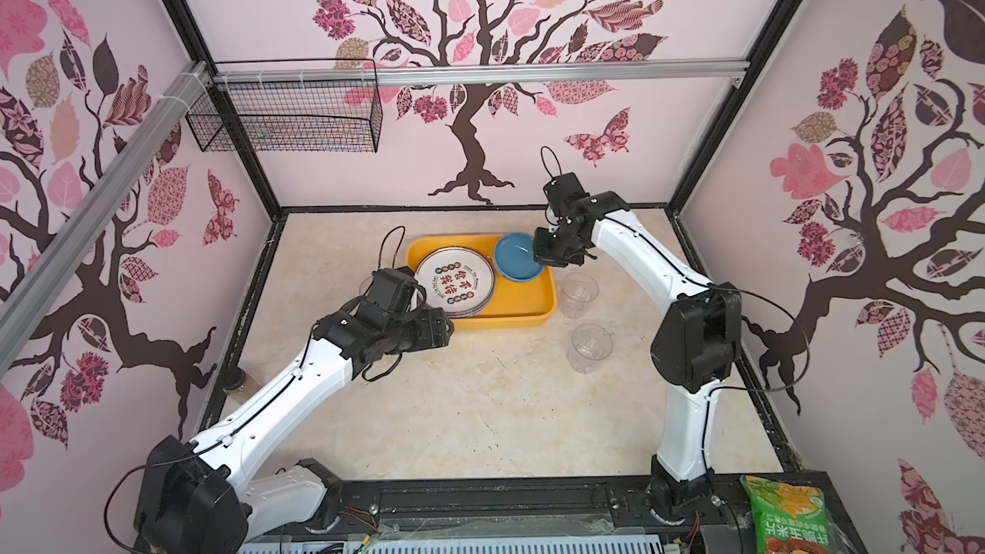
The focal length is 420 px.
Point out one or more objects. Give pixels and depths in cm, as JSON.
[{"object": "green snack bag", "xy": [790, 521], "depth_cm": 70.4}, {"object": "black wire basket", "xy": [325, 116], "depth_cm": 81.1}, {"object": "black base rail", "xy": [516, 508], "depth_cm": 77.0}]
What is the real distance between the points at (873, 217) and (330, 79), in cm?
103.5
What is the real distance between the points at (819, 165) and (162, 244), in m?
1.252
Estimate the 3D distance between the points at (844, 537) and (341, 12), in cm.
133.2
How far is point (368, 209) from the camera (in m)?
1.268
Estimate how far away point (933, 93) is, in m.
0.597
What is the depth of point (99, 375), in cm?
67.3
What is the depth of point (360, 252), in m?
1.153
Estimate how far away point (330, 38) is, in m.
0.896
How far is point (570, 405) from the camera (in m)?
0.863
